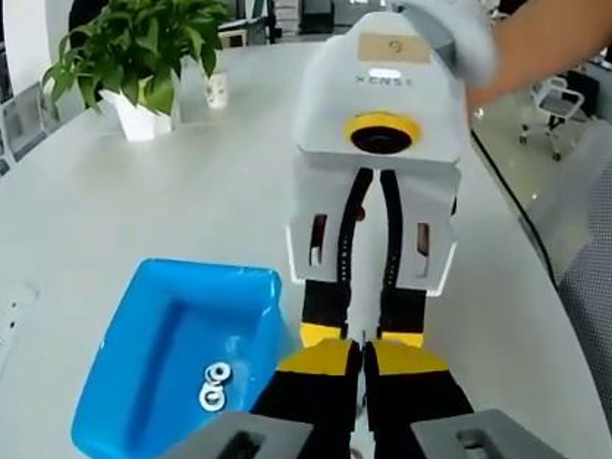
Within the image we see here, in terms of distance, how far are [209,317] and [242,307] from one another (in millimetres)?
35

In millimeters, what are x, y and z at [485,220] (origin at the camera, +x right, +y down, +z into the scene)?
(202, -7, 310)

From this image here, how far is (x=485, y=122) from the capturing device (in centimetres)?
241.4

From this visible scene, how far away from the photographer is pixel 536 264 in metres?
0.253

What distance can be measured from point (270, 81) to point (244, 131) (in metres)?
0.365

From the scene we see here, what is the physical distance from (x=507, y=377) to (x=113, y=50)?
2.160ft

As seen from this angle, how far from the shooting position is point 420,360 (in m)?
0.088

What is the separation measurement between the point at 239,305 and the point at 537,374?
9.59 inches

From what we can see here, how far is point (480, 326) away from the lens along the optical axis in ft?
0.710

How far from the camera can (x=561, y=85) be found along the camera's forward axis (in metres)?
1.593

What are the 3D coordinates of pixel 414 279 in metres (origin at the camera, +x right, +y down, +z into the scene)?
(0.052, 0.025, 0.142)

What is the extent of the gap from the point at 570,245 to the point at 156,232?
46.9 centimetres

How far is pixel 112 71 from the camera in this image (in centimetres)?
38.4

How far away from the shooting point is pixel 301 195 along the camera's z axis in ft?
0.523

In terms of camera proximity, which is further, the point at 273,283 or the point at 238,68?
the point at 238,68

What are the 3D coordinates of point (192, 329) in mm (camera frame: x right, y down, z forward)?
(-97, 84, 241)

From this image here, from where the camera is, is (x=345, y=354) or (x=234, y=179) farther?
(x=234, y=179)

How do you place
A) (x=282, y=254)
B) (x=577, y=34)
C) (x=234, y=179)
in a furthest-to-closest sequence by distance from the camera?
1. (x=234, y=179)
2. (x=282, y=254)
3. (x=577, y=34)

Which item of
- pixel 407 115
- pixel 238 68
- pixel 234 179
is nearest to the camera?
pixel 407 115

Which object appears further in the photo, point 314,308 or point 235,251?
point 235,251

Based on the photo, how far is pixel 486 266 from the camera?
0.263 m

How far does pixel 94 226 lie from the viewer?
1.177ft

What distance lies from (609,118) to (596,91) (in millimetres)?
414
